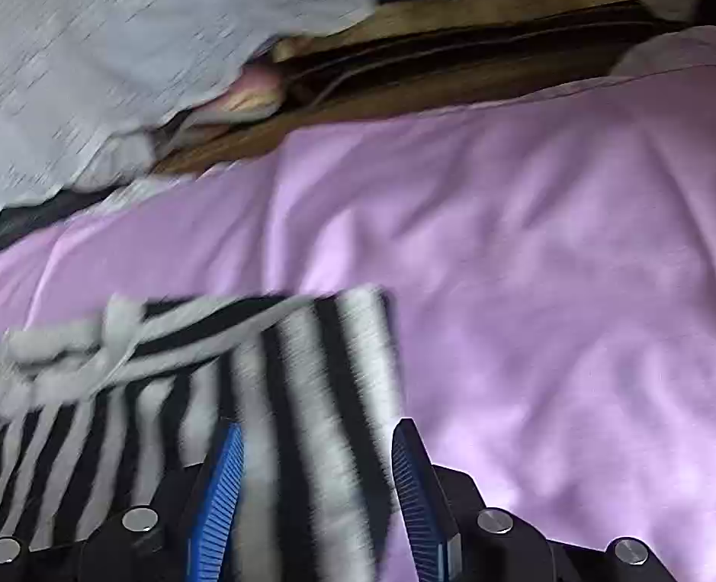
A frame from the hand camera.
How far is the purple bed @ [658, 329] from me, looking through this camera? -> 17.1 centimeters
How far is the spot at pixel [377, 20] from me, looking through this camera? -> 41.7 centimeters
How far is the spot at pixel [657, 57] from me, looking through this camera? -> 34.1 centimeters
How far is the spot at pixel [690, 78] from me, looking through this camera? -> 27.6 centimeters
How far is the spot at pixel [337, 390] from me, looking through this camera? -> 16.2 centimeters
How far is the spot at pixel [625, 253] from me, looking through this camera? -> 20.0 centimeters
